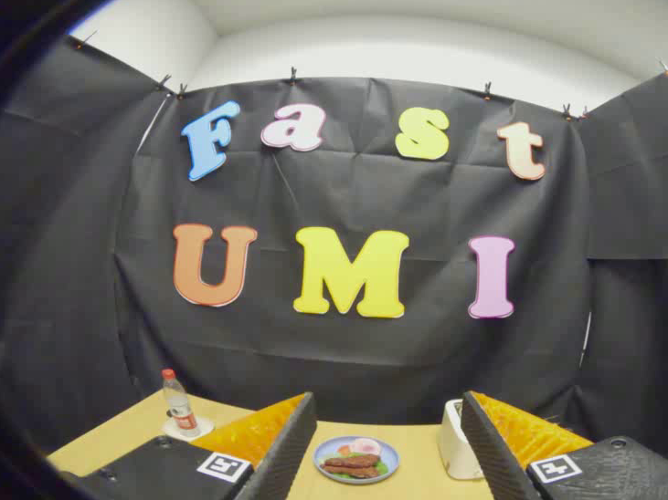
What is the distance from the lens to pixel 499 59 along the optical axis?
3.101 ft

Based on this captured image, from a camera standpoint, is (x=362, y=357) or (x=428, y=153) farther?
(x=428, y=153)

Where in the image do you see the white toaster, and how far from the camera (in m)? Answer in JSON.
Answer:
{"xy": [454, 453], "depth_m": 0.437}

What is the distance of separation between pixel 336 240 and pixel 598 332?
988mm

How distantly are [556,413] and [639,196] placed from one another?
977 mm

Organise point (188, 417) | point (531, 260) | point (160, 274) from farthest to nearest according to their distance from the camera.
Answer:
point (160, 274), point (531, 260), point (188, 417)

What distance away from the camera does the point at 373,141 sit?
3.126 ft

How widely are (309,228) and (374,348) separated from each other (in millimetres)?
477

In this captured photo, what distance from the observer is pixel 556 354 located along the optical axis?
2.472 ft

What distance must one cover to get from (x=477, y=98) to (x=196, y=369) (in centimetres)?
160.0

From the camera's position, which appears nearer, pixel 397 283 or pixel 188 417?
pixel 188 417

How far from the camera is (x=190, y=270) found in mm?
935

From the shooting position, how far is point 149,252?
0.956 meters

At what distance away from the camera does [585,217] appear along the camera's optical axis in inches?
30.74

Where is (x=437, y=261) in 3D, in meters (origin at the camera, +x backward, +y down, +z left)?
(-0.887, 0.040, -0.323)

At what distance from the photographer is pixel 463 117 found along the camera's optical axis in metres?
0.945

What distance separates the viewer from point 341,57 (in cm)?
102.3

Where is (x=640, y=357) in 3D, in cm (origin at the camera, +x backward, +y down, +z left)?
(-45.0, 37.1, -89.9)

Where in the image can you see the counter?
[429, 498]
